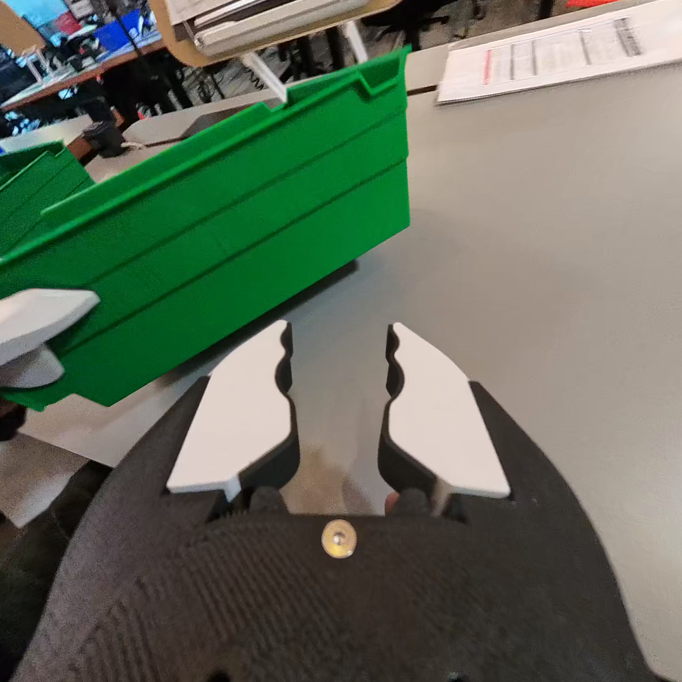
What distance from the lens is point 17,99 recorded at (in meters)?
2.042

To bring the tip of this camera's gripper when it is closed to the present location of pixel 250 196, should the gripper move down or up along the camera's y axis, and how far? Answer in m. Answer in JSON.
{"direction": "up", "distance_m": 0.074}

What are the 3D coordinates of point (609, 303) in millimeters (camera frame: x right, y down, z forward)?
(186, -26, 198)

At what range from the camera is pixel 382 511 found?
0.171m

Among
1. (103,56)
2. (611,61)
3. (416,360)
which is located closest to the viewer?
(416,360)

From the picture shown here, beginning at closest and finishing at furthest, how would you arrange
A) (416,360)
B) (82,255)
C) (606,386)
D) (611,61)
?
(416,360) < (82,255) < (606,386) < (611,61)

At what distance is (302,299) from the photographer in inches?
10.91

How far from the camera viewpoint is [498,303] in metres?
0.221

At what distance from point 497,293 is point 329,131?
6.55 inches

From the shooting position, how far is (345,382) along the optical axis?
8.70 inches

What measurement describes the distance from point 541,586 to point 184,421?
82 millimetres

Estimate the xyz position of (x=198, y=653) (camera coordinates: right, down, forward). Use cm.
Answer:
(-1.9, 4.2, 3.8)

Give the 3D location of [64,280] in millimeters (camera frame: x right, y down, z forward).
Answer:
(-138, -30, 143)

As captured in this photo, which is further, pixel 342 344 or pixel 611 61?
pixel 611 61

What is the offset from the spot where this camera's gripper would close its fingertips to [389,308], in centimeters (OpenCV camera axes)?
(4.2, -2.1, 10.0)

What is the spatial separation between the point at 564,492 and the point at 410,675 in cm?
4.8

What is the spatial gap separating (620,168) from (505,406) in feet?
0.841

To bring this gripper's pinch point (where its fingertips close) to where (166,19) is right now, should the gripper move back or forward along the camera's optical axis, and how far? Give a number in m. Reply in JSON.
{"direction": "forward", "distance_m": 0.210}

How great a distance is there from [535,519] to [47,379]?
0.764ft

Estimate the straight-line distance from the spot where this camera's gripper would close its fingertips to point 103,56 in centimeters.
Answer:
281.5

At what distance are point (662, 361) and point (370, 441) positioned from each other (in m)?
0.184

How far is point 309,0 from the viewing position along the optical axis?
28.9 centimetres

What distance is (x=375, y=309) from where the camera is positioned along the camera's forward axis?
249 mm

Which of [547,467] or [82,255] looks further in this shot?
[82,255]

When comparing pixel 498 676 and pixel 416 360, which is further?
pixel 416 360

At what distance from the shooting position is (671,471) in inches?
5.77

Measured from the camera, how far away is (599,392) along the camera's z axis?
17.3 cm
